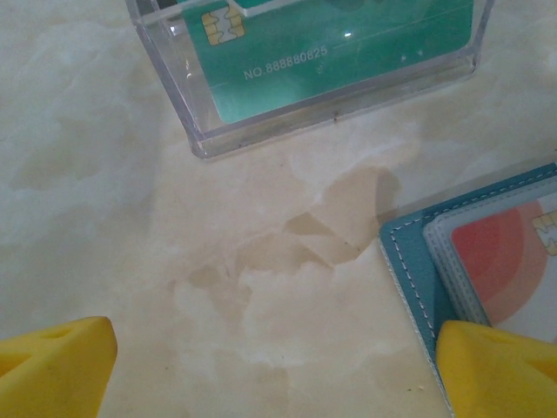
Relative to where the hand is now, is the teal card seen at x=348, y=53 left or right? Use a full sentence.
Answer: With respect to the fingers, the teal card seen at x=348, y=53 is located on the right.
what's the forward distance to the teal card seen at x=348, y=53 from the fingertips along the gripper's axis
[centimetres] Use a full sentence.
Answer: Along the tool axis, the teal card seen at x=348, y=53 sits beyond the tool tip by 5.0 cm.
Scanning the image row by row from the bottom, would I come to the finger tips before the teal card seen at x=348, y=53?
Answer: Yes.
